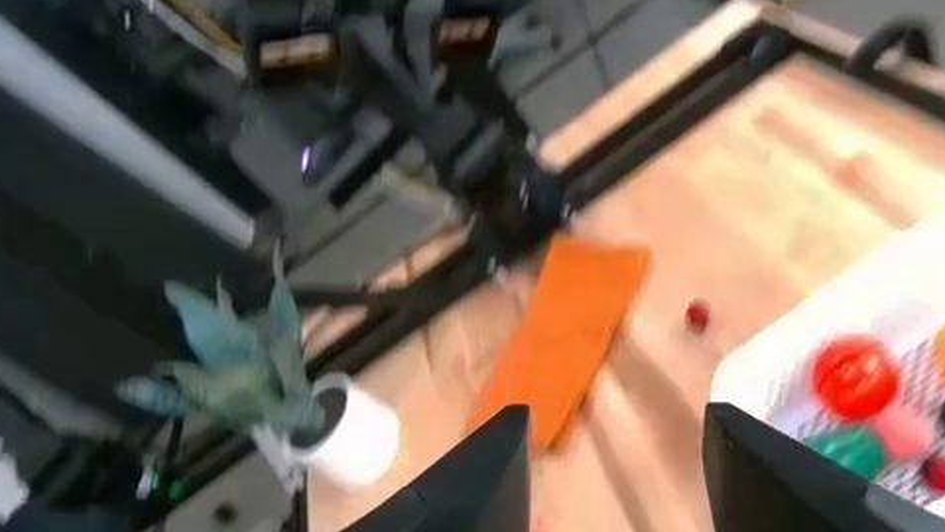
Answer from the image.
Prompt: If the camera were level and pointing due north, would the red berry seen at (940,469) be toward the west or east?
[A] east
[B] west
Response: A

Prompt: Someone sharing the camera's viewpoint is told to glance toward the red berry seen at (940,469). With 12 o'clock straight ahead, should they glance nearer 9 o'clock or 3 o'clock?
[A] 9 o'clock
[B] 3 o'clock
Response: B

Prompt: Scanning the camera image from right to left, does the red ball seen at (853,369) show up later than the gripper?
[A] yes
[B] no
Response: B

